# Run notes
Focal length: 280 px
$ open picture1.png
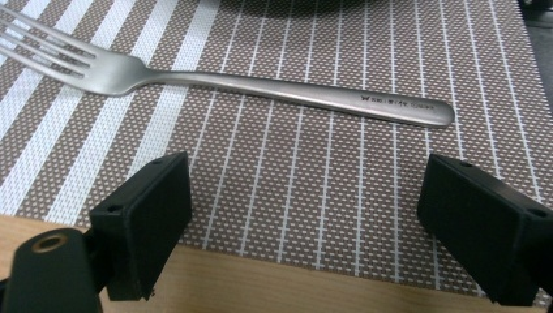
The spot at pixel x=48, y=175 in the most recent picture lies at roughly 11 cm from the camera.
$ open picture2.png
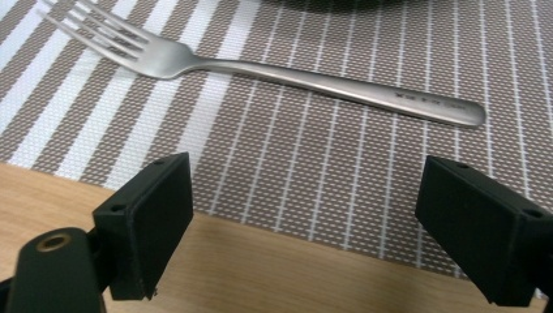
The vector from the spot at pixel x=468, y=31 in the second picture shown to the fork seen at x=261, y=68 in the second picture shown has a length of 10 cm.
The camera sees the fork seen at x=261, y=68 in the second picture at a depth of 13 cm.
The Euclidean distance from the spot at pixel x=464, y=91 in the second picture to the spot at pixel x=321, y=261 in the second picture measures 10 cm.
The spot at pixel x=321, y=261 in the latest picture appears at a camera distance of 10 cm.
